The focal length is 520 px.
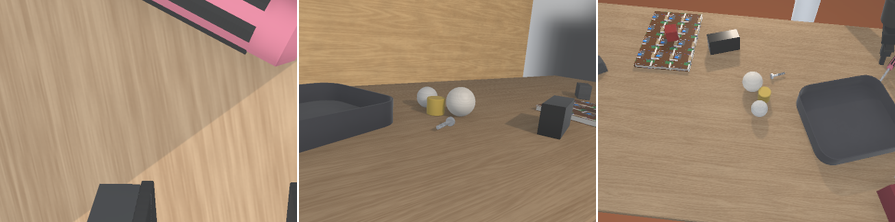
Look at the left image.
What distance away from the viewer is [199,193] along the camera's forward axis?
0.131m

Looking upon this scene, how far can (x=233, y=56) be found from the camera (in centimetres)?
12.0

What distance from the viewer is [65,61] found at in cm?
13.5

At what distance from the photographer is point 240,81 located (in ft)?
0.396

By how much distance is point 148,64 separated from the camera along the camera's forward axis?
0.418 feet

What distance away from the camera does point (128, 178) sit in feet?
0.449

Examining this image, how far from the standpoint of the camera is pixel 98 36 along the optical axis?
13.0 cm

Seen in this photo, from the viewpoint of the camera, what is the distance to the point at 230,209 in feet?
0.424
